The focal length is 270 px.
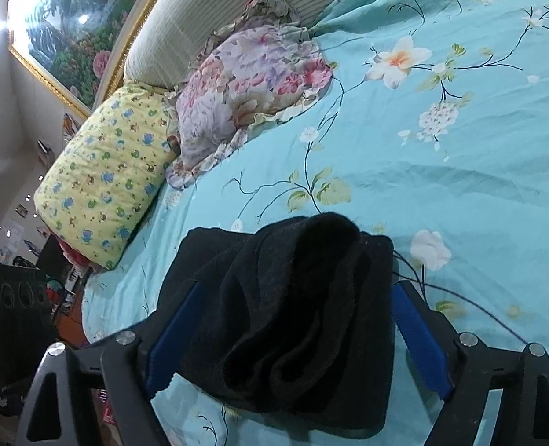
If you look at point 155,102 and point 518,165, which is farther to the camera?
point 155,102

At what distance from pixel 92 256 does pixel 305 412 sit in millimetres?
655

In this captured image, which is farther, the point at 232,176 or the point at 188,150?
the point at 188,150

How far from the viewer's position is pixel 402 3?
291 millimetres

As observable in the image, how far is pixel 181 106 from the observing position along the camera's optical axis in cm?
62.4

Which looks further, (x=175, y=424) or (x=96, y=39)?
(x=96, y=39)

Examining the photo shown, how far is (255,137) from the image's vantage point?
47.5 cm

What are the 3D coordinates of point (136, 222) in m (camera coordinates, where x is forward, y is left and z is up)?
(0.667, 0.375, -0.003)

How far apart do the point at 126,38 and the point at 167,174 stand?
679 millimetres

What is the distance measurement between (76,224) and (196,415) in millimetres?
574

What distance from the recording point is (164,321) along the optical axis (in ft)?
0.284

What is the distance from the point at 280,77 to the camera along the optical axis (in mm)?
429

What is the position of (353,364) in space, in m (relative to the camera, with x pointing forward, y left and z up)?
(0.125, -0.040, -0.076)

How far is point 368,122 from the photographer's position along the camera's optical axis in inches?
11.08

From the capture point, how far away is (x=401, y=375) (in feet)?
0.429

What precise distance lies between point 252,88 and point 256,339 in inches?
17.77

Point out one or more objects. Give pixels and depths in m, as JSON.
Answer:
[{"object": "pants", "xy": [300, 324], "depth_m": 0.136}, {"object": "yellow pillow", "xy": [106, 175], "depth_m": 0.621}, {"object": "bed", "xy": [498, 184], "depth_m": 0.132}, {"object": "pink floral pillow", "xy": [247, 91], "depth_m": 0.464}]

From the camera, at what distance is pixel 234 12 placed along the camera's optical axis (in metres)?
0.442
